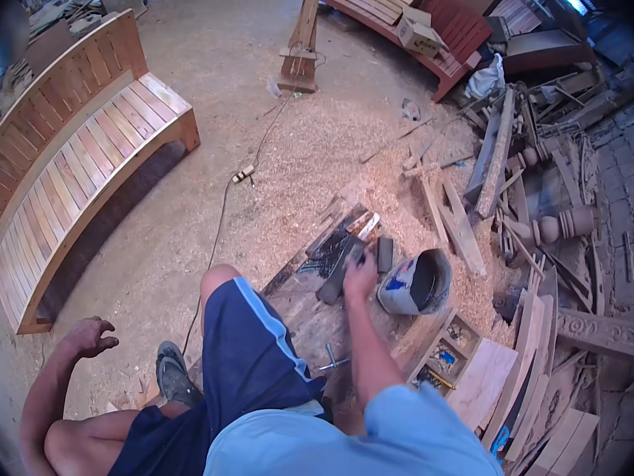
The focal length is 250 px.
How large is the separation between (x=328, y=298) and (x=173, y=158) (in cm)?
142.7

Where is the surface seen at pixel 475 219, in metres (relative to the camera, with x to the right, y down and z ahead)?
(0.721, -0.086, 0.972)

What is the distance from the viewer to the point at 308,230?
1300 millimetres

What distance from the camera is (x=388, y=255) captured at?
72.4cm

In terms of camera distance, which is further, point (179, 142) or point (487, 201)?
point (179, 142)

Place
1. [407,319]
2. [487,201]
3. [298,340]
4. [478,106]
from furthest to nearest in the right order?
[478,106]
[487,201]
[407,319]
[298,340]

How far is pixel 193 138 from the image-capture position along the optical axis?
1.37 m

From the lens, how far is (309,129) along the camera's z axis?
141.2 cm

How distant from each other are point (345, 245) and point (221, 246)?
2.924 ft

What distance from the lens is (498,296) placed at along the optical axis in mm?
1168

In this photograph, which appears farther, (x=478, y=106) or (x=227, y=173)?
(x=478, y=106)

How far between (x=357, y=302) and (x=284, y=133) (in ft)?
4.16

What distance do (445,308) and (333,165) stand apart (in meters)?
0.91

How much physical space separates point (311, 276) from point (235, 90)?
1.62 meters

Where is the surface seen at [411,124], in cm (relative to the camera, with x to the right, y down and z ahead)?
(67.2, -80.7, 155.4)

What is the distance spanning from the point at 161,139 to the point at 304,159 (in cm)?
83.2

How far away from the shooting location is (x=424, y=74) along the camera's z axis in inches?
82.62

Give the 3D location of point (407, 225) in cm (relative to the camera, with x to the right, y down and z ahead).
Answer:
(30.7, -4.3, 80.8)

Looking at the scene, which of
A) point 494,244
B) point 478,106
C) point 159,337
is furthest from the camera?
point 478,106

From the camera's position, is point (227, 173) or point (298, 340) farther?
point (227, 173)

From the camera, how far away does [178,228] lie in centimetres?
132.4

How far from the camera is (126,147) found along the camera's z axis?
0.95 m

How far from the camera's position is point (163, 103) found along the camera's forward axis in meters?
1.05
